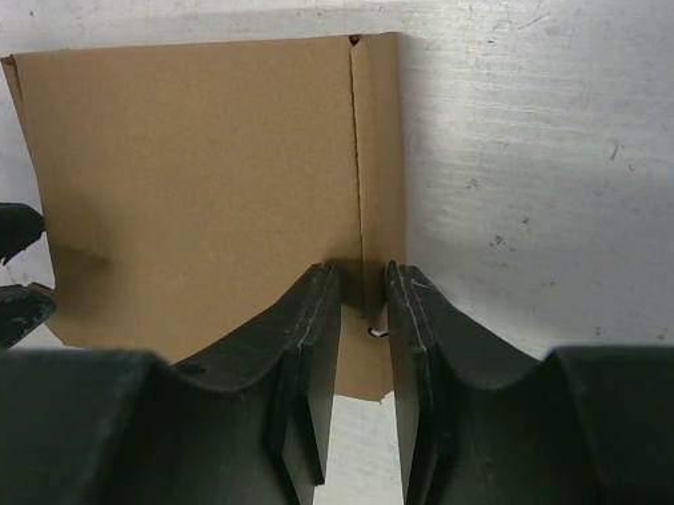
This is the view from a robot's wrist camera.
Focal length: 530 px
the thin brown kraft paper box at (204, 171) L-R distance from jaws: 44 mm to the left
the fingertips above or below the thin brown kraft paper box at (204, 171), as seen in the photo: below
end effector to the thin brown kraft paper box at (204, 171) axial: 20 mm
